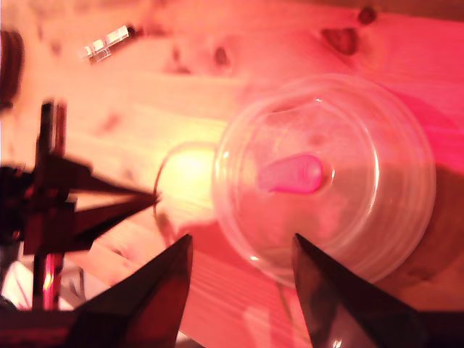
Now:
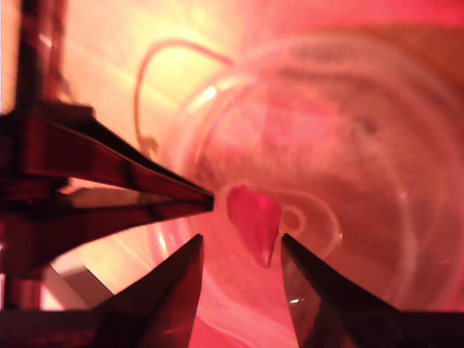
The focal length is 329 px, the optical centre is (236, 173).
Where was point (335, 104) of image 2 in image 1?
[298, 133]
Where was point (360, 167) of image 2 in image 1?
[322, 164]
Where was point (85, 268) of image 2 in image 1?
hidden
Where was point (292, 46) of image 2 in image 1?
[267, 110]
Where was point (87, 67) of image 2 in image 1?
[143, 157]
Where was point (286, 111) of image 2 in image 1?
[271, 145]
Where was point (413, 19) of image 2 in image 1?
[326, 79]
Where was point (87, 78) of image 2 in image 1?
[143, 165]
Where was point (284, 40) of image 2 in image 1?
[262, 108]
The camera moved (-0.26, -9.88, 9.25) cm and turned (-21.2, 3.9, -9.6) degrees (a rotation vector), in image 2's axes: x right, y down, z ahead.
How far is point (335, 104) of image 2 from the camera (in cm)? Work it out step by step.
Same point in image 1: (298, 133)
Lens distortion: small
With the camera's turn undone = (298, 133) rotated by (21.2, -3.9, 9.6) degrees = (298, 10)
Parallax in y = 10 - 104 = -94 px
Pixels from centre = 10 - 173 = -163 px
Depth = (focal length * move down - pixels from centre * move ahead) / parallax = (329 * (-9.88) - (-163) * 9.25) / (-94) = (-3250.52 - (-1507.75)) / (-94) = -1742.77 / (-94) = 18.5 cm
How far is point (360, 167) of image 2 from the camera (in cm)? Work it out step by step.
Same point in image 1: (322, 164)
Lens distortion: small
With the camera's turn undone = (322, 164) rotated by (21.2, -3.9, 9.6) degrees = (315, 51)
Parallax in y = 51 - 167 = -116 px
Pixels from centre = 51 - 173 = -122 px
Depth = (focal length * move down - pixels from centre * move ahead) / parallax = (329 * (-9.88) - (-122) * 9.25) / (-116) = (-3250.52 - (-1128.5)) / (-116) = -2122.02 / (-116) = 18.3 cm
